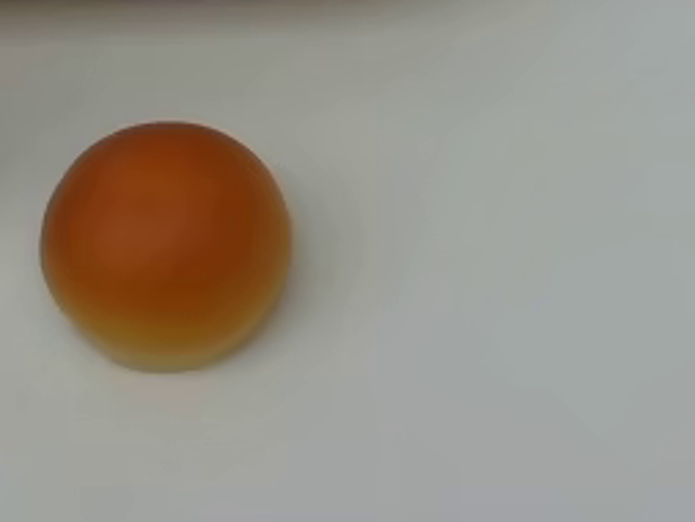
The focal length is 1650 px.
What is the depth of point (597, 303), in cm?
45.0
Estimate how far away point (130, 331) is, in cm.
42.3
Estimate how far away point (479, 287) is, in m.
0.456
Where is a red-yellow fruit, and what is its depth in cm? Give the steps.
Pixel: (166, 234)
Edges: (82, 156), (255, 329)
Size in pixels = √((255 - 82)² + (329 - 156)²) = 245 px
True size ≈ 6.5 cm
Depth = focal length × true size / size in pixels = 1650 × 6.5 / 245 = 43.8 cm
